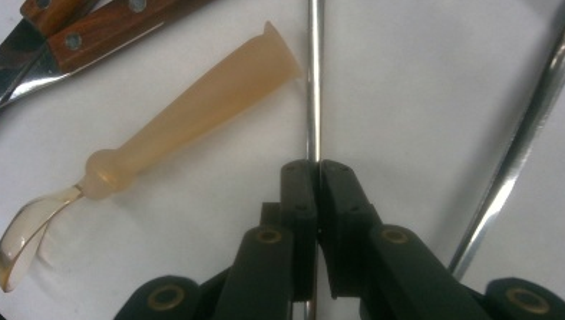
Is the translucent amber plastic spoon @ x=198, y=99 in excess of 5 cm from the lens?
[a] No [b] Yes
b
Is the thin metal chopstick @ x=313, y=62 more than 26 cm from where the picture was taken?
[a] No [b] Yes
a
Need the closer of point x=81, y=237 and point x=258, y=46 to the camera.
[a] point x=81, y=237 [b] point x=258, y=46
b
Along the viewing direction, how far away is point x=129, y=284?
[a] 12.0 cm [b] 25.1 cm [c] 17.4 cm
a
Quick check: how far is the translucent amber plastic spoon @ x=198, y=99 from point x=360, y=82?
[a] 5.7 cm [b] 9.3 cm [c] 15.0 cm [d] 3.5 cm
a
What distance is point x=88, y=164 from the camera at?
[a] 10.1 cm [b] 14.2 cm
a
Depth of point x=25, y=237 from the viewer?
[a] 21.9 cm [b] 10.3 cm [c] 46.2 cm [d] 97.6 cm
b
